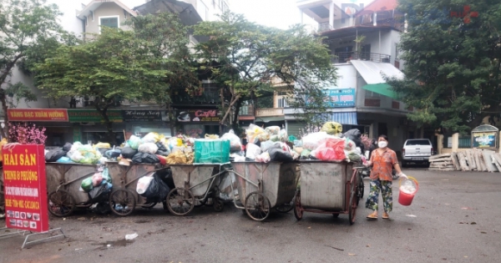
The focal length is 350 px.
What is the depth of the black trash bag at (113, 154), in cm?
753.1
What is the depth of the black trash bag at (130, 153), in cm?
727.7
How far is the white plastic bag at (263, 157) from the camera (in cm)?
638.7
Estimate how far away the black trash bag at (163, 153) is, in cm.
755.1
